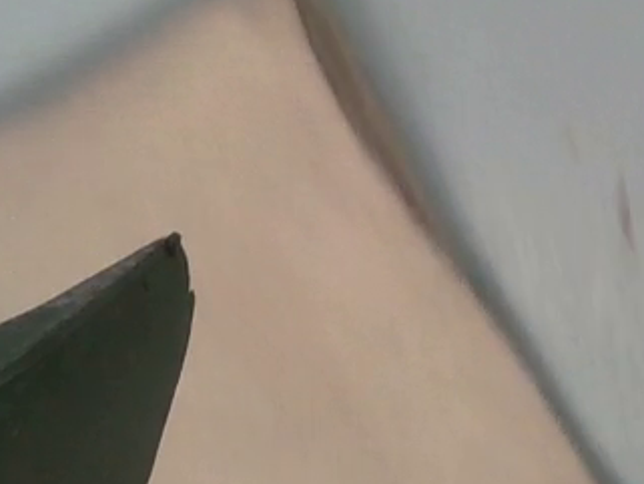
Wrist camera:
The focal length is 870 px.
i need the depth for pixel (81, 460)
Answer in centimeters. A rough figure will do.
11 cm
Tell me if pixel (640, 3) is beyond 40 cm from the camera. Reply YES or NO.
NO
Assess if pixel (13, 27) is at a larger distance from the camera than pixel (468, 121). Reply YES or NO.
YES
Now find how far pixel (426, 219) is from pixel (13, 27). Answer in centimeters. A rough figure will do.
13 cm
